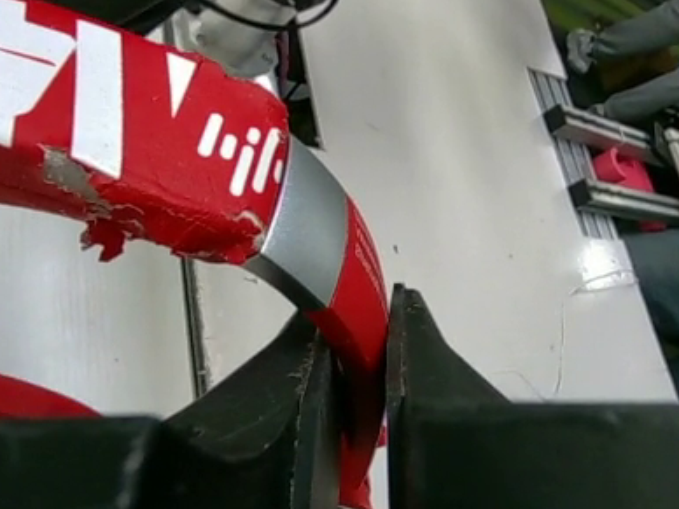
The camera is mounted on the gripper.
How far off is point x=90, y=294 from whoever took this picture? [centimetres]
42.9
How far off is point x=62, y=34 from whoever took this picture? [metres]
0.087
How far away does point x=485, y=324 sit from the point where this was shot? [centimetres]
63.3
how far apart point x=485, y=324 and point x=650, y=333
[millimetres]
310
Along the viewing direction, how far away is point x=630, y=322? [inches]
31.5
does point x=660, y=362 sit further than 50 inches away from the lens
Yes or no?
No
